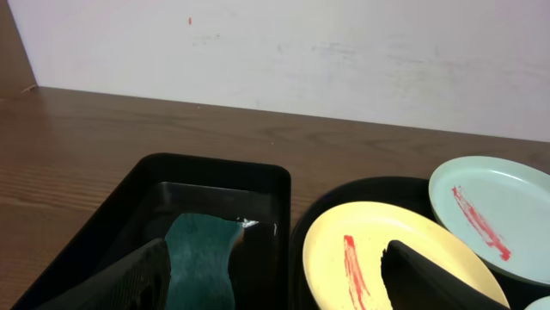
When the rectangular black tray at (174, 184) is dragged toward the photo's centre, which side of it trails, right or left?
left
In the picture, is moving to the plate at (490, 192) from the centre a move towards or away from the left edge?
away from
